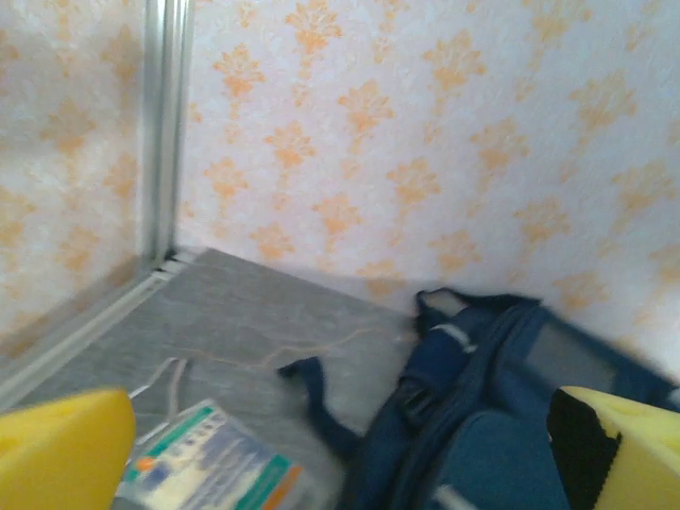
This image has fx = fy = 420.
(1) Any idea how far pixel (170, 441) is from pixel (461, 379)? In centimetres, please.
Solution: roughly 23.3 centimetres
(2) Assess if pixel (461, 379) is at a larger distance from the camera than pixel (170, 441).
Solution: yes
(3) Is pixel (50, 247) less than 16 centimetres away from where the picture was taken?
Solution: no
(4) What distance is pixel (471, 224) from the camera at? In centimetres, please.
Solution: roughly 46.1 centimetres
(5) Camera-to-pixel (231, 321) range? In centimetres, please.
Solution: roughly 43.3 centimetres
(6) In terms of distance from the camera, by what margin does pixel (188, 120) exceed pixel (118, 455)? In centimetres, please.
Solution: roughly 39.8 centimetres
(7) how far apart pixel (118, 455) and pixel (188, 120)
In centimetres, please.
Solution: roughly 46.3 centimetres
